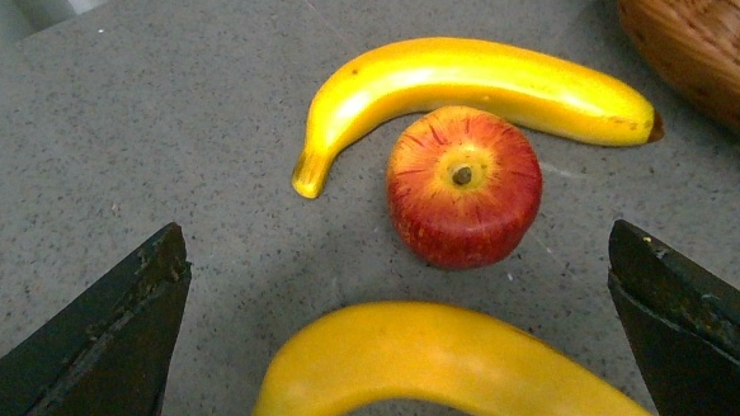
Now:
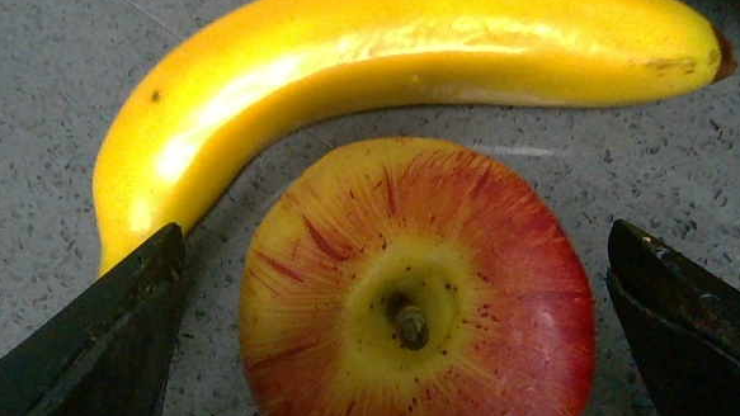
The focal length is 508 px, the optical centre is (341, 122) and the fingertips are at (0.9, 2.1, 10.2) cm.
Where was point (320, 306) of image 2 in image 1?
[429, 158]
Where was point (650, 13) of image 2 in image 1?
[618, 93]
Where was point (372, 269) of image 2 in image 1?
[453, 150]
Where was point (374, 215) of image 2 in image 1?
[459, 131]
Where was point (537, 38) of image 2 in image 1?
[554, 91]
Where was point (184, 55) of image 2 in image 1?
[370, 56]
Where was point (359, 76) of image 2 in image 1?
[458, 88]
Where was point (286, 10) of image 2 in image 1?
[426, 47]
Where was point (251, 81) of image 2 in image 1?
[403, 76]
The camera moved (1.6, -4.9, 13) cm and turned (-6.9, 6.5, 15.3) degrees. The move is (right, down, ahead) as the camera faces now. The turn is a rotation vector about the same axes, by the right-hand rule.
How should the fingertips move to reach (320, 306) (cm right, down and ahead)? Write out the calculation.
Match in image 1: (429, 158)
Lens distortion: small
Corrected for the turn = (429, 158) rotated by (6.9, -6.5, -15.3) degrees = (369, 81)
Parallax in y = 81 - 306 = -225 px
Pixels from centre = 81 - 122 = -41 px
Depth = (focal length * move down - pixels from centre * move ahead) / parallax = (508 * (-4.9) - (-41) * 13) / (-225) = (-2489.2 - (-533)) / (-225) = -1956.2 / (-225) = 8.7 cm
Right of the camera = (x - centre x) * depth / focal length = (320 - 341) * 8.7 / 508 = -0.4 cm
Down from the camera = (y - centre y) * depth / focal length = (306 - 122) * 8.7 / 508 = 3.2 cm
From the fingertips = (right, down, depth) - fingertips = (-0.4, 3.2, 8.7) - (0.9, 2.1, 10.2) = (-1.3, 1.1, -1.5) cm
Between the fingers? yes
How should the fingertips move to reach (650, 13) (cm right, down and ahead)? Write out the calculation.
Match in image 1: (618, 93)
Lens distortion: small
Corrected for the turn = (618, 93) rotated by (6.9, -6.5, -15.3) degrees = (528, -28)
Parallax in x = 528 - 650 = -122 px
Pixels from centre = 528 - 341 = 187 px
Depth = (focal length * move right - pixels from centre * move ahead) / parallax = (508 * 1.6 - 187 * 13) / (-122) = (812.8 - 2431) / (-122) = -1618.2 / (-122) = 13.3 cm
Right of the camera = (x - centre x) * depth / focal length = (650 - 341) * 13.3 / 508 = 8.1 cm
Down from the camera = (y - centre y) * depth / focal length = (13 - 122) * 13.3 / 508 = -2.9 cm
From the fingertips = (right, down, depth) - fingertips = (8.1, -2.9, 13.3) - (0.9, 2.1, 10.2) = (7.2, -5.0, 3.1) cm
Between the fingers? no
